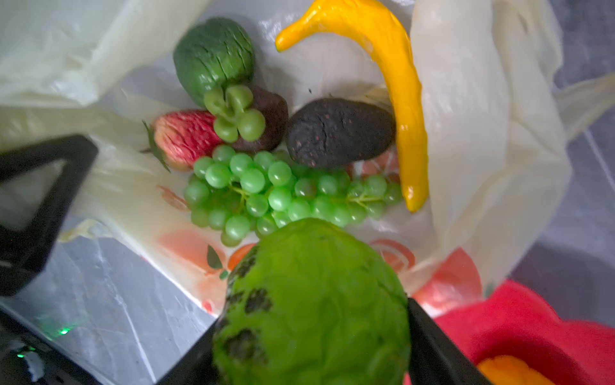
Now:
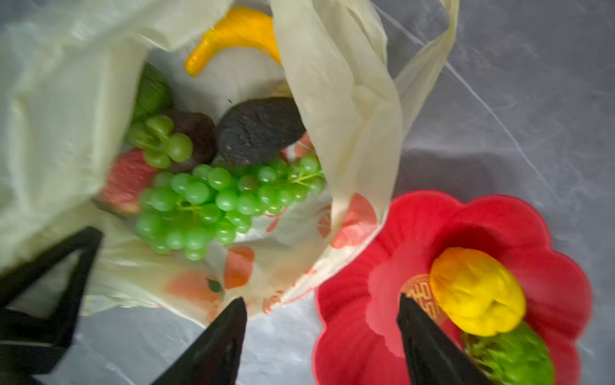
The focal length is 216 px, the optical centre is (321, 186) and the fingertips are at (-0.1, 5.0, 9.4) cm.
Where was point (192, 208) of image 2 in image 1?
[242, 191]
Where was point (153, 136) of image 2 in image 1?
[229, 105]
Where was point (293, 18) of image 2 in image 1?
[454, 18]
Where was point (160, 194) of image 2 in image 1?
[217, 168]
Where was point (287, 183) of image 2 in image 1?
[346, 199]
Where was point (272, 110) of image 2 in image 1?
[359, 118]
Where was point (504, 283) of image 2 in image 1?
out of view
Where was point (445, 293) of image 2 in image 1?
out of view
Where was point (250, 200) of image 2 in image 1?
[303, 208]
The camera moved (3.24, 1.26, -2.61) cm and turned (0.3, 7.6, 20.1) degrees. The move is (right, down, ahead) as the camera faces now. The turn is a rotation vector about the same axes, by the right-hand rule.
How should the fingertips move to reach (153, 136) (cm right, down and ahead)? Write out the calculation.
Same point in image 1: (229, 105)
Lens distortion: small, but non-square pixels can throw off triangulation
Estimated depth ~ 17.3 cm
Right of the camera ~ -13.6 cm
Down from the camera ~ -3.7 cm
From the fingertips = (right, down, depth) - fingertips = (-13.6, -3.7, 17.3) - (-0.1, 5.0, 9.4) = (-13.5, -8.7, 7.9) cm
Between the fingers? no
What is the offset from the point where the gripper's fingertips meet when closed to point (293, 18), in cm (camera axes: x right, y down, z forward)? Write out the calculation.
Same point in image 1: (454, 18)
Lens distortion: small
Corrected for the turn = (454, 18) rotated by (-0.3, -7.6, -20.1) degrees = (357, 0)
Disparity in x = 357 - 293 = 64 px
Pixels from centre = 357 - 321 = 36 px
Depth = (focal length * move right - pixels from centre * move ahead) / disparity = (216 * 3.24 - 36 * (-2.61)) / 64 = (699.84 - (-93.96)) / 64 = 793.8 / 64 = 12.4 cm
Right of the camera ~ -1.6 cm
Down from the camera ~ -9.1 cm
From the fingertips = (right, down, depth) - fingertips = (-1.6, -9.1, 12.4) - (-0.1, 5.0, 9.4) = (-1.5, -14.1, 3.0) cm
Between the fingers? no
